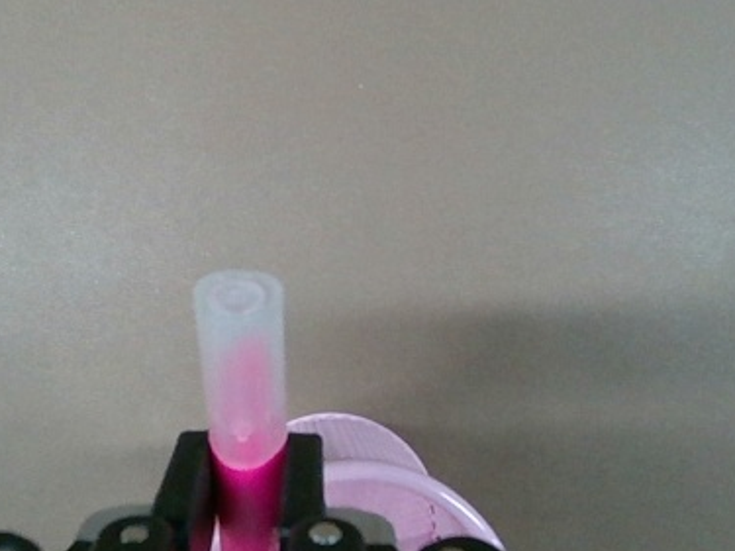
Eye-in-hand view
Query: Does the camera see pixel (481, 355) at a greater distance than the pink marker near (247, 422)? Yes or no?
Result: Yes
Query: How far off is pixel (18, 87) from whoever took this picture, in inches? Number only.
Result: 11
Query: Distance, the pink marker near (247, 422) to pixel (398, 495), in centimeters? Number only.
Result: 11
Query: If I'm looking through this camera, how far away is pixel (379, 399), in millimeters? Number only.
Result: 302
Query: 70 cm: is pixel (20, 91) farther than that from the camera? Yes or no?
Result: No
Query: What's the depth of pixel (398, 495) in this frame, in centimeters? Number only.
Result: 24
